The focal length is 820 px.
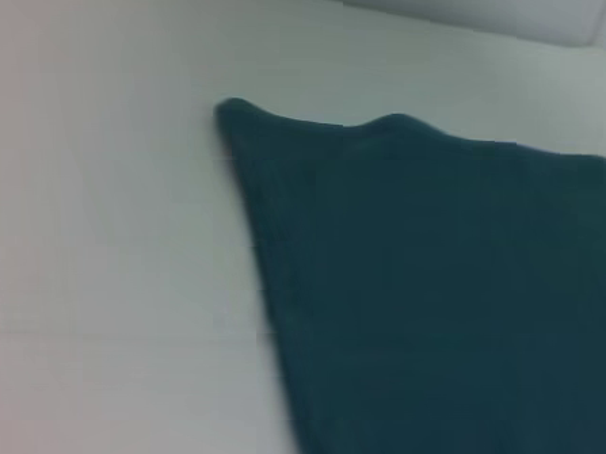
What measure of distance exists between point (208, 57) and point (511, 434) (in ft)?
1.372

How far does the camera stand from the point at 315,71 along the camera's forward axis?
71.5 cm

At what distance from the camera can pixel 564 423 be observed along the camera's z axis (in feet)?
1.301

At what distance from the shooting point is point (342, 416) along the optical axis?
1.189 feet

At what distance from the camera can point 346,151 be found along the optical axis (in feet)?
1.898

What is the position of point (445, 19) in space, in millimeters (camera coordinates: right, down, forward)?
(164, -239, 948)

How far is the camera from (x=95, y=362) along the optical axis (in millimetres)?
356

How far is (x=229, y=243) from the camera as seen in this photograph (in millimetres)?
457

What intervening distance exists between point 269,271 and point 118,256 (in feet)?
0.254

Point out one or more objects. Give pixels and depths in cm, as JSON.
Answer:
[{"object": "shirt", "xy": [519, 334], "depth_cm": 45.0}]

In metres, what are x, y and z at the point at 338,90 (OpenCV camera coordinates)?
(0.030, -0.115, 0.692)

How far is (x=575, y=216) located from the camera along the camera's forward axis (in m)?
0.595

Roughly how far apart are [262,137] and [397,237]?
0.400ft

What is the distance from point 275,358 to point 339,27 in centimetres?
52.2

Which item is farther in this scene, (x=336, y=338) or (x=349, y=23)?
(x=349, y=23)

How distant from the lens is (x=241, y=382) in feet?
1.203

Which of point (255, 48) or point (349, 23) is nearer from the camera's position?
point (255, 48)
